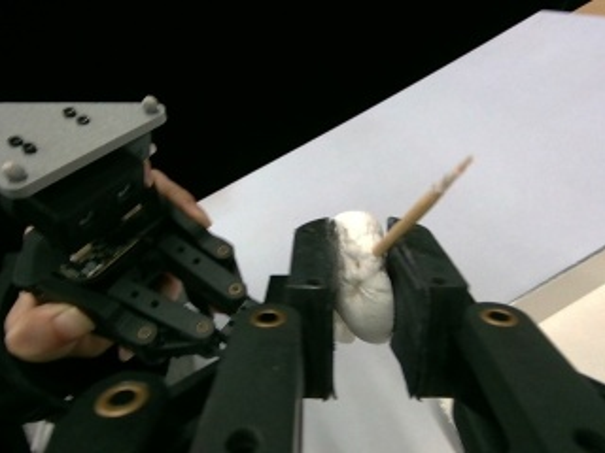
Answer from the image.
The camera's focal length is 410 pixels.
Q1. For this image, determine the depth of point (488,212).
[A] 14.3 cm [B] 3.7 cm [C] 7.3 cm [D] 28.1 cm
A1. D

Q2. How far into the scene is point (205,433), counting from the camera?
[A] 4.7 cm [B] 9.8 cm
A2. A

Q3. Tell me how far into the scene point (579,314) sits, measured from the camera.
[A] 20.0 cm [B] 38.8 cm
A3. A

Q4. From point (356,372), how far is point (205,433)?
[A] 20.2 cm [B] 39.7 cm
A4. A

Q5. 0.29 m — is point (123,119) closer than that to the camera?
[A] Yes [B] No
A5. A

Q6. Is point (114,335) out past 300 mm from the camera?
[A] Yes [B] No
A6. B

